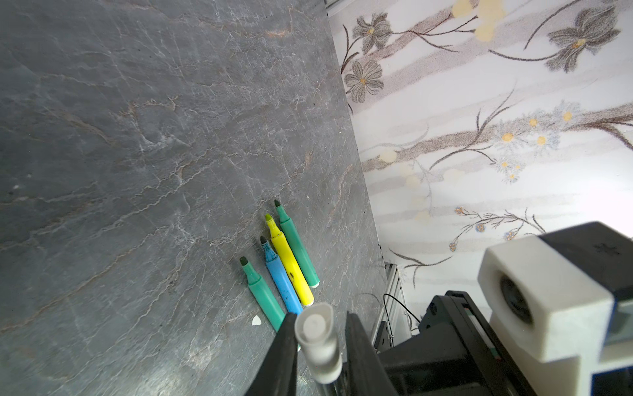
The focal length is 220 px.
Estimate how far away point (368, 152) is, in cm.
64.7
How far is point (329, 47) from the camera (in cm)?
49.9
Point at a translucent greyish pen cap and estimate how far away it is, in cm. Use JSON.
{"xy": [315, 333], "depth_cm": 8.0}
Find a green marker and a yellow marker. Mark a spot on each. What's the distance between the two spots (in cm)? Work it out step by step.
Green marker: pixel (286, 223), depth ~ 26.0 cm
Yellow marker: pixel (291, 266), depth ~ 25.5 cm
Difference in the image plane ~ 4.6 cm
Depth difference = 26.0 - 25.5 = 0.5 cm
Total distance = sqrt(difference in the image plane**2 + depth difference**2) = sqrt(4.6**2 + 0.5**2) = 4.6 cm
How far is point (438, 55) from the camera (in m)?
0.520
